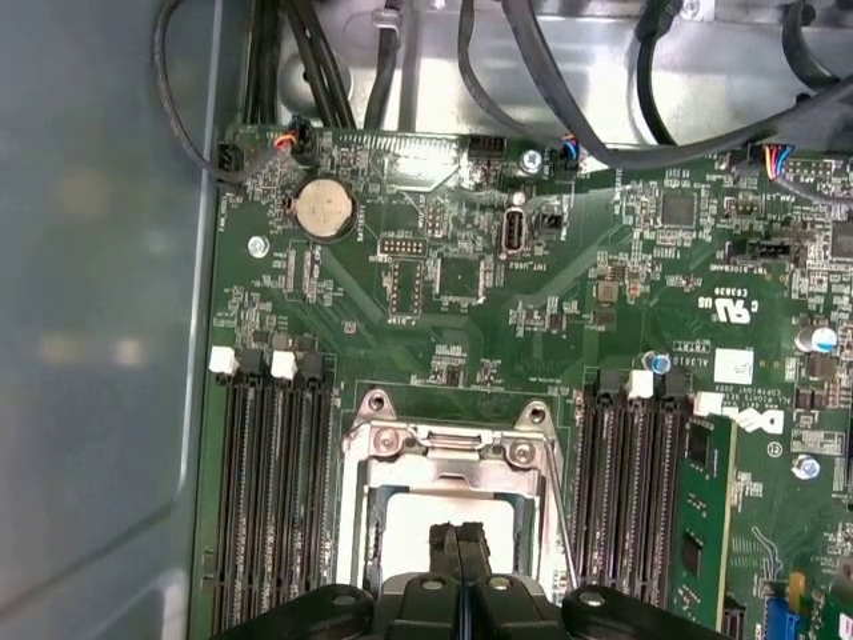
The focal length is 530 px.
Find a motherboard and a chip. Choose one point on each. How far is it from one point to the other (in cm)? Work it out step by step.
Motherboard: at (499, 334), depth ≈ 18.5 cm
Chip: at (676, 206), depth ≈ 18.2 cm
Offset across the image ≈ 7.6 cm
Depth offset = 18.5 - 18.2 = 0.3 cm
Total distance = √(offset across the image² + depth offset²) = √(7.6² + 0.3²) = 7.6 cm
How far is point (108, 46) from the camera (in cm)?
13.1
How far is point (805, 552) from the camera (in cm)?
17.9
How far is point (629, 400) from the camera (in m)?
0.171
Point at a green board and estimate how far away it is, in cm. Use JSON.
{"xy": [419, 307], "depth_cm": 18.6}
